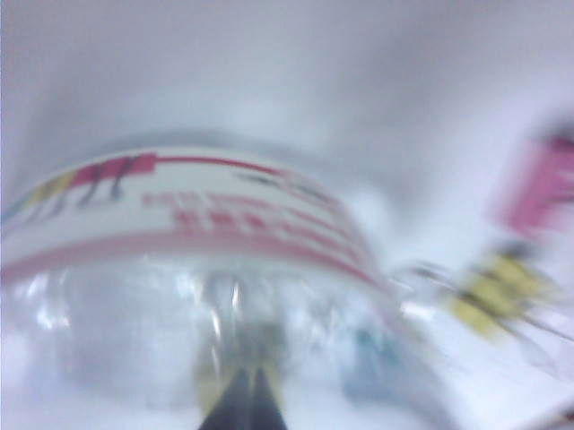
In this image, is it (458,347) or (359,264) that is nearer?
(359,264)

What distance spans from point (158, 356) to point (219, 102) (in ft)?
0.262

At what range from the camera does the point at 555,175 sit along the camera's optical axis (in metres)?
0.110

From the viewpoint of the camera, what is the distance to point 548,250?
0.433 ft

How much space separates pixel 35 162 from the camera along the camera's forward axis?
8.5cm

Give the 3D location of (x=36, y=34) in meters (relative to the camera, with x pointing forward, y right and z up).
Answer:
(0.071, -0.045, 0.031)

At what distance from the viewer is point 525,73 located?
0.307 ft

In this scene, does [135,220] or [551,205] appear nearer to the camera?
[135,220]

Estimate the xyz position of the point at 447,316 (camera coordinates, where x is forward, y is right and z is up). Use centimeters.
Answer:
(14.2, 5.4, -3.6)

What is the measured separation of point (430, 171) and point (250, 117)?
0.160 feet

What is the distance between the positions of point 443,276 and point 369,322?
0.028m

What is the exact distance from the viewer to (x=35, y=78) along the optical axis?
0.075 meters

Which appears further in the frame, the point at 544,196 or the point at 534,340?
the point at 534,340

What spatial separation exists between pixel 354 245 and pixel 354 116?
3.4cm

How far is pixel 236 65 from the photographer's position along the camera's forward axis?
0.081 meters

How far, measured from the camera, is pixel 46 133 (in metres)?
0.082

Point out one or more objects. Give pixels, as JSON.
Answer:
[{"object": "yellow clip", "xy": [215, 380]}]

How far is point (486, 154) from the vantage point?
0.105 m
